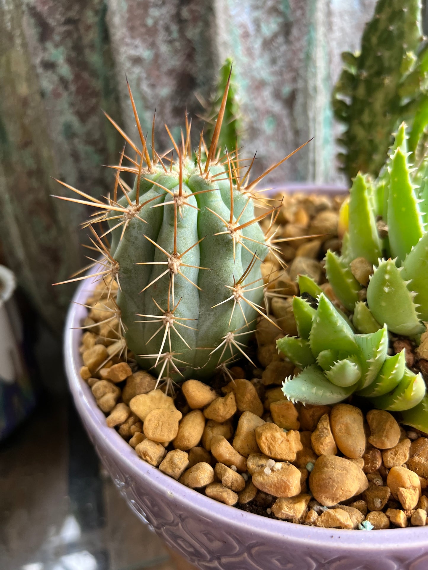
- Tell me how far it is between the small pebble at pixel x=348, y=429 and the spiky aloe leaf at pixel x=402, y=208. Give it in m. Just the number.
= 0.062
- Range to the small pebble at pixel x=348, y=429? Give it in m. Just the number.
= 0.167
